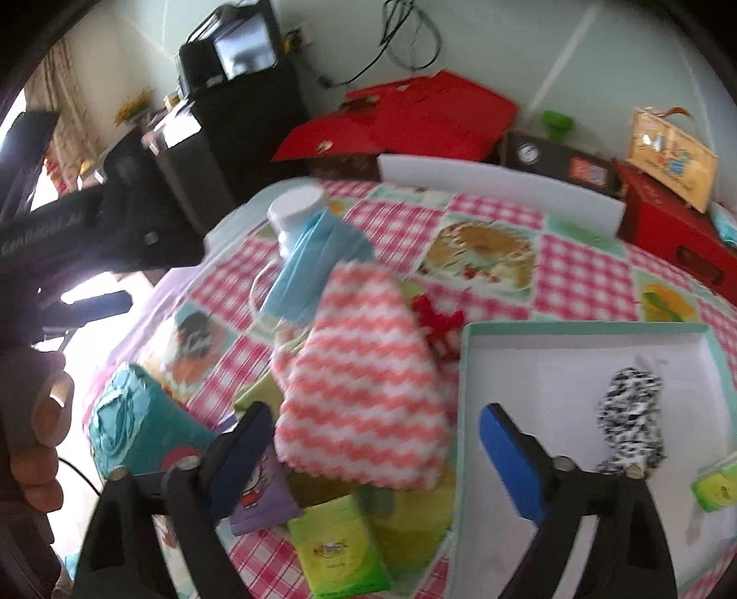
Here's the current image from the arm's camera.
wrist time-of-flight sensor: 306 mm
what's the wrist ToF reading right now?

The wrist time-of-flight sensor reads 306 mm.

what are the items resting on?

They're on a table covered with a red-and-white checked tablecloth printed with food pictures.

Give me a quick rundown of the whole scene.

A gripper with two dark fingers is held over a cluttered table with a pink-and-white zigzag cloth, a light blue face mask, some small packets and a teal roll. On the right is a shallow white box with a green rim, holding a crumpled black-and-white item and a green packet. Red boxes and a black appliance sit toward the back by a pale wall.

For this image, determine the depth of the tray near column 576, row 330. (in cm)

17.6cm

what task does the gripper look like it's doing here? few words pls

Sorting small household items into a box

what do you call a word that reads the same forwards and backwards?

It's called a palindrome, like "level".

